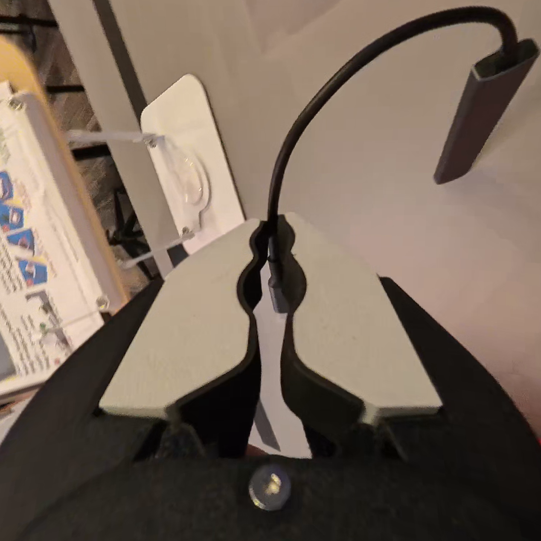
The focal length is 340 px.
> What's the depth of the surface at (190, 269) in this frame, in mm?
Roughly 98 mm from the viewpoint.
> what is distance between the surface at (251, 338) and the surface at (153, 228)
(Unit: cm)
Around 57.8 cm.
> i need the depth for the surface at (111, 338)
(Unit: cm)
Roughly 7.8 cm from the viewpoint.
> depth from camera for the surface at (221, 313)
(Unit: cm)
Depth: 8.4 cm.
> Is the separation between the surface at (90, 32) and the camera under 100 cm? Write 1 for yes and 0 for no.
1
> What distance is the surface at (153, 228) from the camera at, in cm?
Roughly 61.1 cm.
